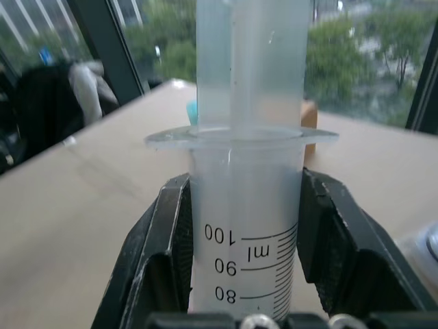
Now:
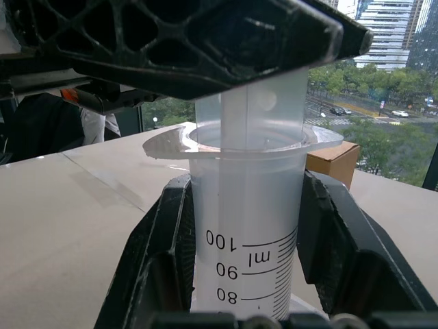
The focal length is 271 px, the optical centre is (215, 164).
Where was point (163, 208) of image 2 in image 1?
on the gripper
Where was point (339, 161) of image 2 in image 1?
hidden
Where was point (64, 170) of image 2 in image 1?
[70, 164]
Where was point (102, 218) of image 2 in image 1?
[107, 212]
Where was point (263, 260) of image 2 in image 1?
moved
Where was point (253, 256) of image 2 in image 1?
moved
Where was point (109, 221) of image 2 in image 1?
[113, 214]
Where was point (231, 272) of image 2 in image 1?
moved
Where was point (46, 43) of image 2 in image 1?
out of view
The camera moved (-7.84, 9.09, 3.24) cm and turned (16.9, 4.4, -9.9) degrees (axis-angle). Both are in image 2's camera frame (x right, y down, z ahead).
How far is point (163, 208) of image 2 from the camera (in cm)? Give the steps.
In image 1: it moves with the camera, so can't triangulate
Estimated depth: about 7.5 cm
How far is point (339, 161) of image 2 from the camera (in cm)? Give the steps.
In image 1: hidden, so can't triangulate
Estimated depth: about 35.2 cm
